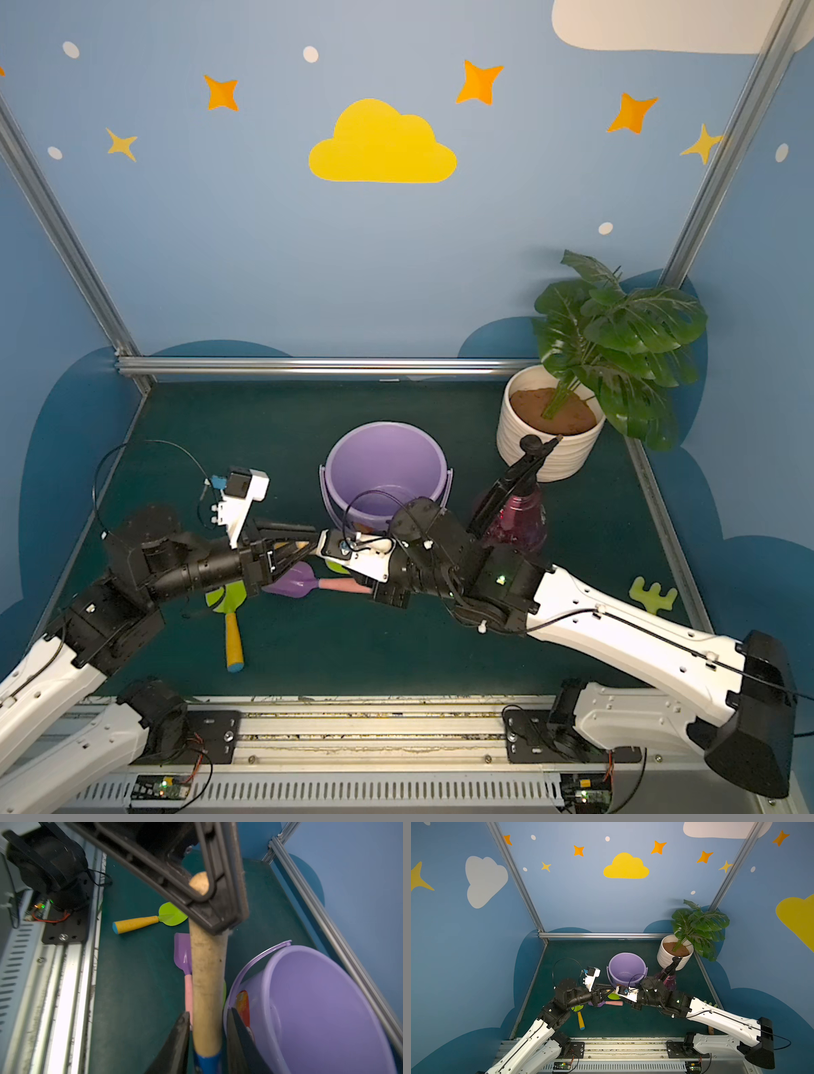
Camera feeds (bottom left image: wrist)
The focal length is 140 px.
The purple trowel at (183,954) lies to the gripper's left.
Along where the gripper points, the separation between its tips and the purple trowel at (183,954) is 0.244 m.
